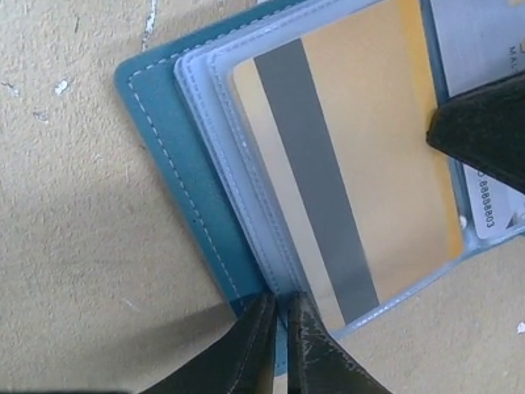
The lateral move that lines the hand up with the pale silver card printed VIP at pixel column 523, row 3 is 0.07 metres to the right.
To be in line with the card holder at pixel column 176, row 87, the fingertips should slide 0.02 metres to the left.
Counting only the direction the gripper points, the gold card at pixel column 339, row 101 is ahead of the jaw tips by 0.03 metres.
